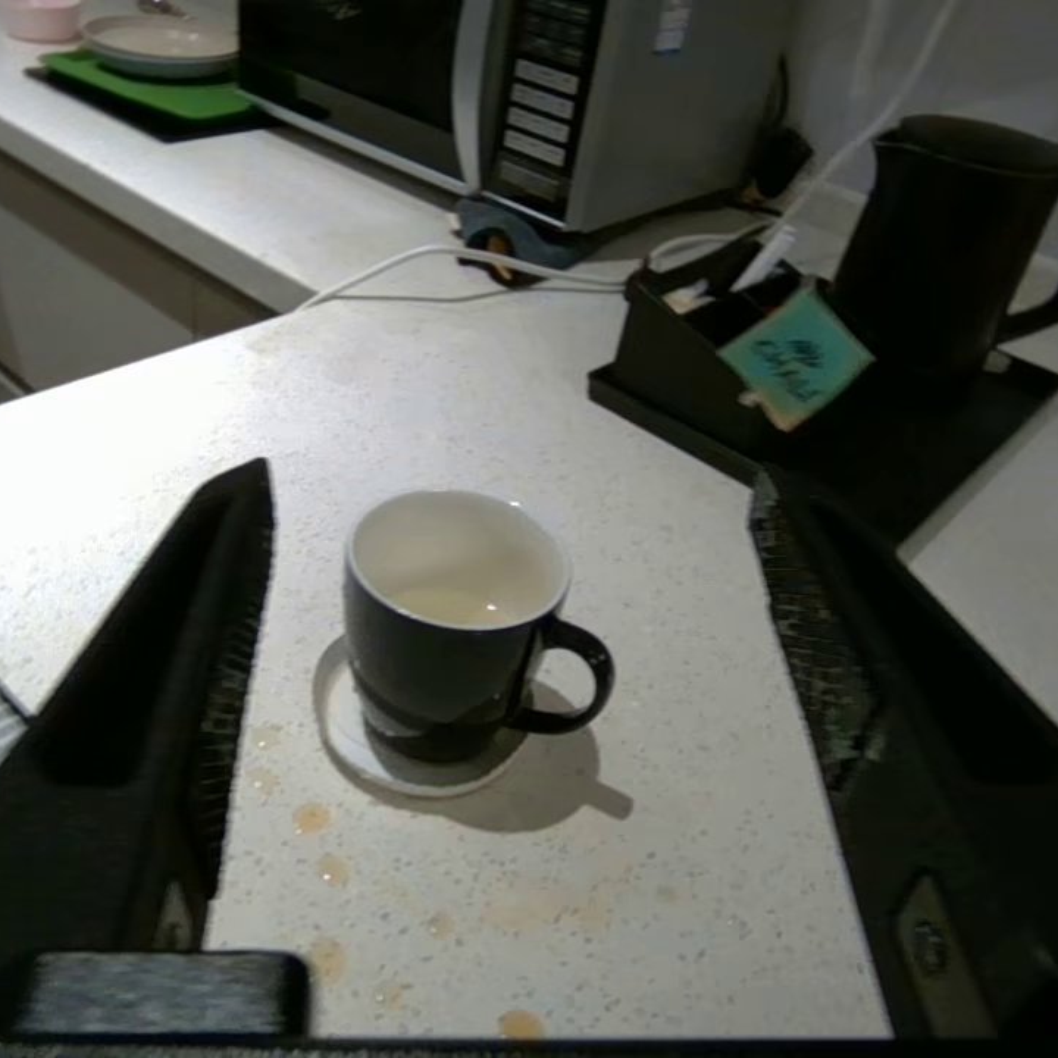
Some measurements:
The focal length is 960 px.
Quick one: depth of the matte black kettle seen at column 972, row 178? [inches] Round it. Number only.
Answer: 24
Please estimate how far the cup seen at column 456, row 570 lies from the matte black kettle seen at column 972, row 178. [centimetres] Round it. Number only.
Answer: 46
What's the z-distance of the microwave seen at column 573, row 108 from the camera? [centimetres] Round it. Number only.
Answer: 76
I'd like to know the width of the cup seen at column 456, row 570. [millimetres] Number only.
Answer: 90
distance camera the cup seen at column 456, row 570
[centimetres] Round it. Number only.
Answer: 42
